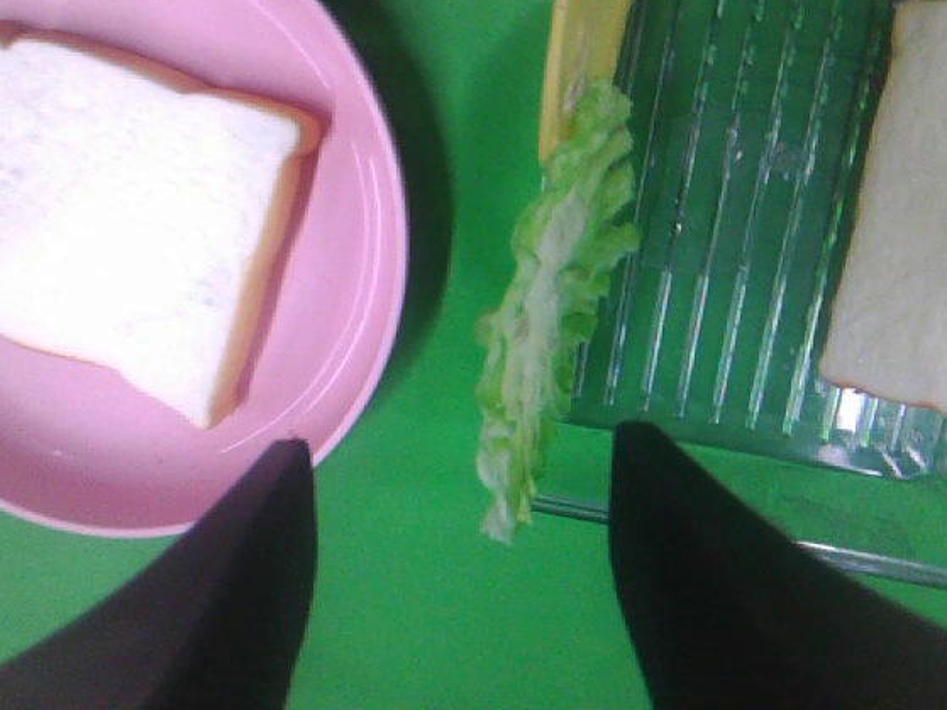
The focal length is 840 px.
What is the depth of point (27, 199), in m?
0.274
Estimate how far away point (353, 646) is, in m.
0.314
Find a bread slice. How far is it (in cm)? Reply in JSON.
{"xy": [99, 200], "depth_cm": 26.9}
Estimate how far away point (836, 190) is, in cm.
25.0
